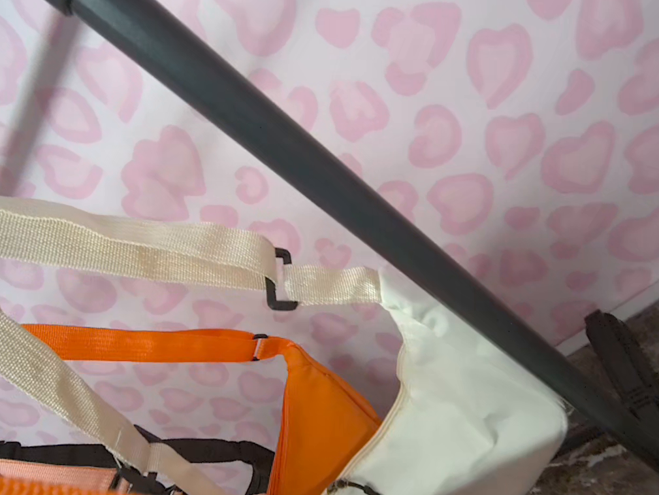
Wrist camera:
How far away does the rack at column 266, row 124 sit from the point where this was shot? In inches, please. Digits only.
6.5
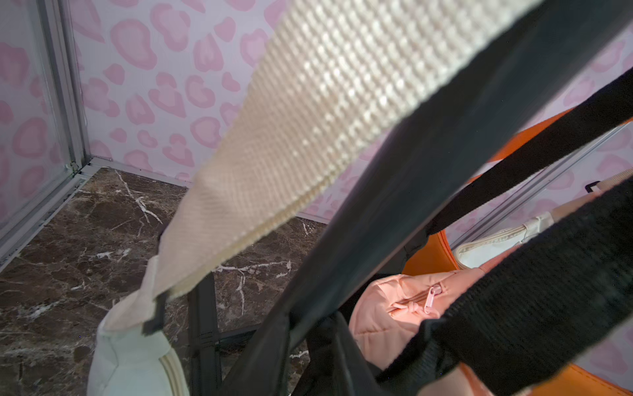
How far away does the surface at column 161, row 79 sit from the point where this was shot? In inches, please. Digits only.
16.9
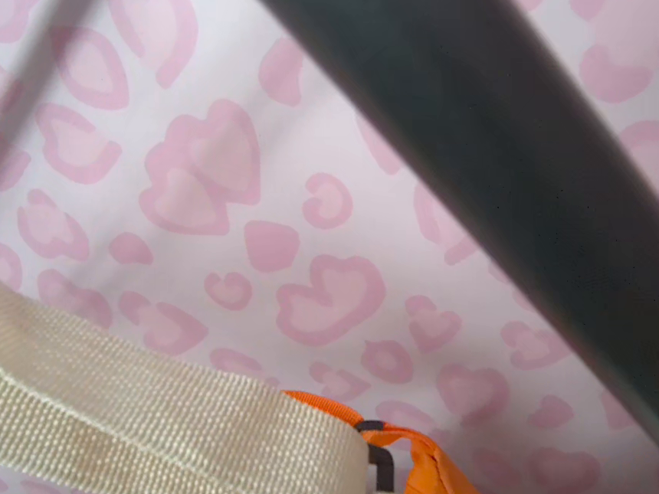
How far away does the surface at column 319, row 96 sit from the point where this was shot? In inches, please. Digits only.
10.6
